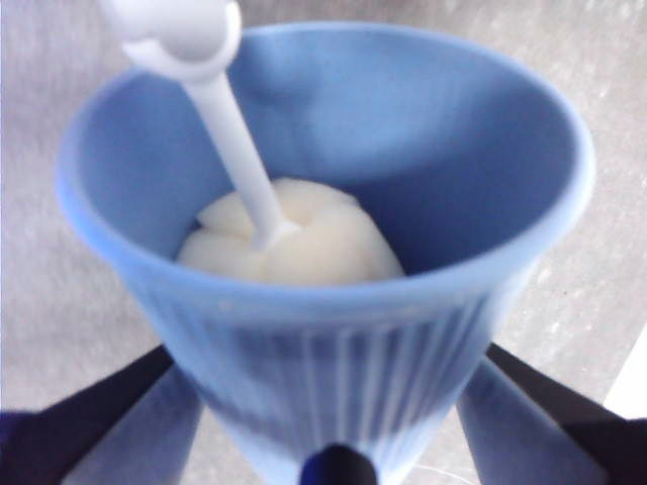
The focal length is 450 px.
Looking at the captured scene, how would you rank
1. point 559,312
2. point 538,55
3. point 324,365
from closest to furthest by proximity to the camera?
1. point 324,365
2. point 538,55
3. point 559,312

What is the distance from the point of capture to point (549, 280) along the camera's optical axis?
0.405m

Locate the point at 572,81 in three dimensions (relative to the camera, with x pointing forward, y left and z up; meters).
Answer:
(0.289, -0.152, 0.101)

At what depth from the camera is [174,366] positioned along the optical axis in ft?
0.302

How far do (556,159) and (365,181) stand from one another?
0.057m

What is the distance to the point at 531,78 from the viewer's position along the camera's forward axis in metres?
0.086

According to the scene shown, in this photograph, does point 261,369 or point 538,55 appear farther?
point 538,55

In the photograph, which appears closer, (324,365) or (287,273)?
(324,365)

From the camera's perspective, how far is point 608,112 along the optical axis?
0.333m

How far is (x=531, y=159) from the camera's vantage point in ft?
0.281

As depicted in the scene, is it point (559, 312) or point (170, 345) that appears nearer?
point (170, 345)

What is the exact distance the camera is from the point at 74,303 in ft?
0.547

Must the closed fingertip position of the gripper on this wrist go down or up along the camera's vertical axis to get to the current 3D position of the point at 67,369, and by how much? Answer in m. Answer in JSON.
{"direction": "down", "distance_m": 0.024}

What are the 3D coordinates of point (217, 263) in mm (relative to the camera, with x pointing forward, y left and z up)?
(104, 26, -5)

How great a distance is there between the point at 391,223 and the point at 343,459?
7.1cm

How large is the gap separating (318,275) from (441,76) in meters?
0.052

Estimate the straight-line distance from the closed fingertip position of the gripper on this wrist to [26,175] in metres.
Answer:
0.105

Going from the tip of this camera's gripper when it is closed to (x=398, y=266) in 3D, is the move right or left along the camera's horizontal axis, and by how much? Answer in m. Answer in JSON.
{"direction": "right", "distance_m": 0.019}

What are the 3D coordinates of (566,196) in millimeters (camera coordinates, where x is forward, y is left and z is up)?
(67, -34, 7)

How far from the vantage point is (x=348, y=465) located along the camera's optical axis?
7.4 centimetres

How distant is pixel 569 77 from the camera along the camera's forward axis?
11.23 inches

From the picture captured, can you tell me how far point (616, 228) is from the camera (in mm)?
442

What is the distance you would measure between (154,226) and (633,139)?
41.0 cm

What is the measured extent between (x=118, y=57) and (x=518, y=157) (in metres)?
0.121

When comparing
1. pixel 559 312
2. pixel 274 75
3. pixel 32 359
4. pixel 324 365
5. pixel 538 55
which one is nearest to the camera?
pixel 324 365

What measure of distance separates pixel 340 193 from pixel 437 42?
0.147ft

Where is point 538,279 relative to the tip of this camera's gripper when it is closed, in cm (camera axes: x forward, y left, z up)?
(25.7, -17.7, -0.7)
